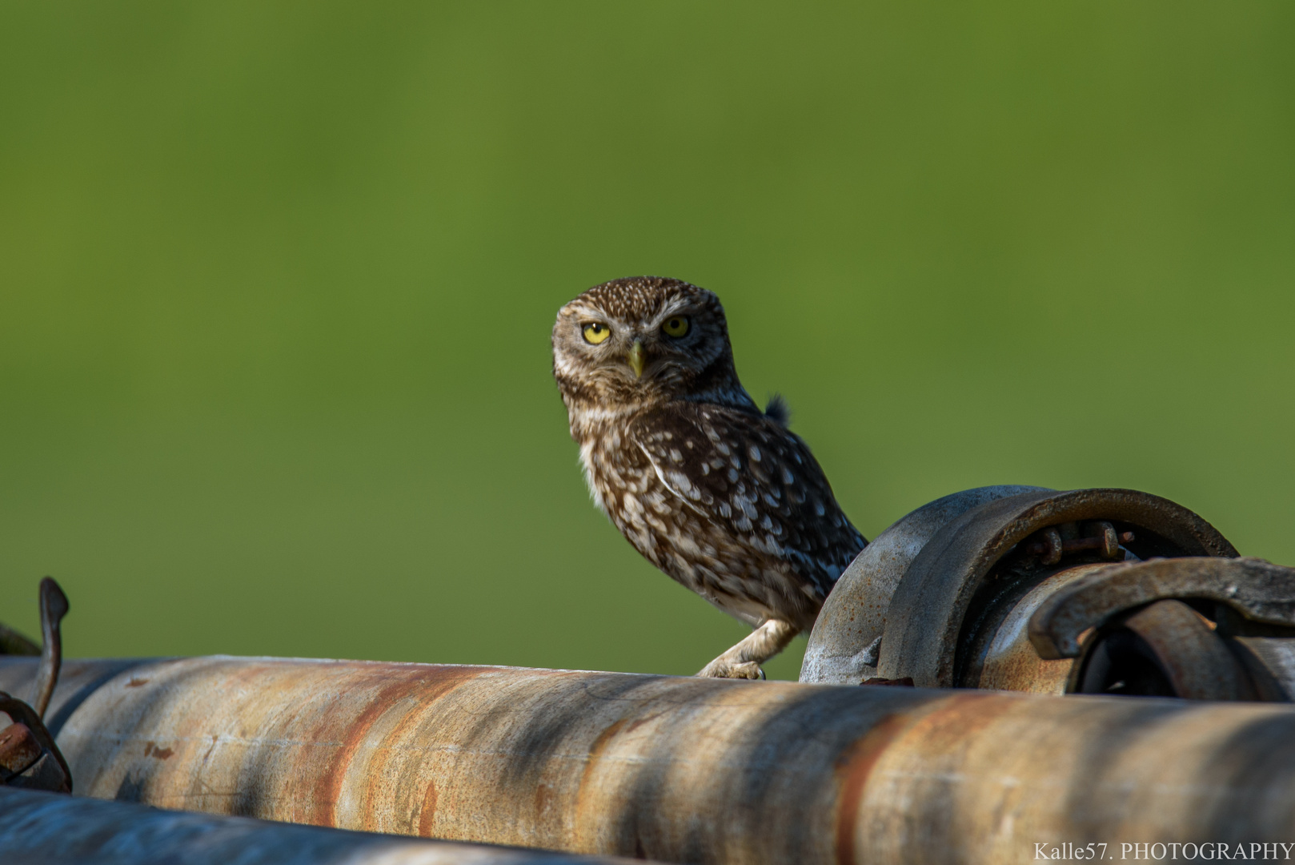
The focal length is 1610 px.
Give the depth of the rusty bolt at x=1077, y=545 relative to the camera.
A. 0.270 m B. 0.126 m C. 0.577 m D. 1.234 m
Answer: C.
